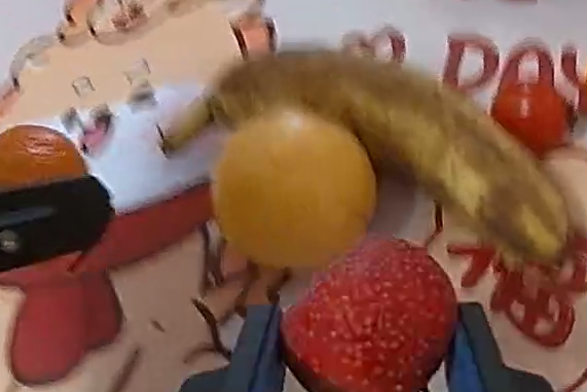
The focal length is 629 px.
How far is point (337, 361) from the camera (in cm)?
10.7
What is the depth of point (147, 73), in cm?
28.6
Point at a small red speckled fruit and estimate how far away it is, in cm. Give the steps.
Location: (370, 324)
Edge pixels: (319, 274), (429, 383)
Size in the image = sqrt((429 - 319)^2 + (383 - 274)^2) = 155 px
Actual size ≈ 2.9 cm
Distance = focal length * actual size / size in the image = 629 * 2.9 / 155 = 11.8 cm
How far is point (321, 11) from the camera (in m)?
0.284
